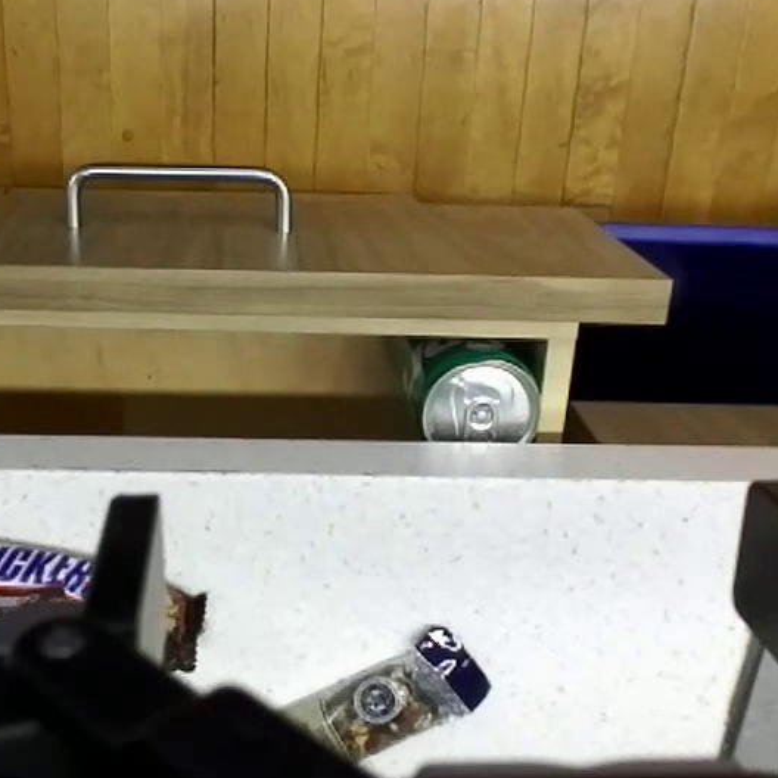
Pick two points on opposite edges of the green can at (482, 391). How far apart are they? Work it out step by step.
Actual size ≈ 5.9 cm
Edge pixels: (405, 391), (538, 391)
Apparent size = 538 − 405 = 133 px
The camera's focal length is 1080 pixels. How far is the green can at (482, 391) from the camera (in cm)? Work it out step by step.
Depth = focal length × actual size / apparent size = 1080 × 5.9 / 133 = 47.9 cm
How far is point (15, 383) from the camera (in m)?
0.59
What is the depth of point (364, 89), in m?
1.21
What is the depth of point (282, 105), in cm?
121.2
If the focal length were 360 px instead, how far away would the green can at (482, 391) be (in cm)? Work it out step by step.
Depth = focal length × actual size / apparent size = 360 × 5.9 / 133 = 16.0 cm
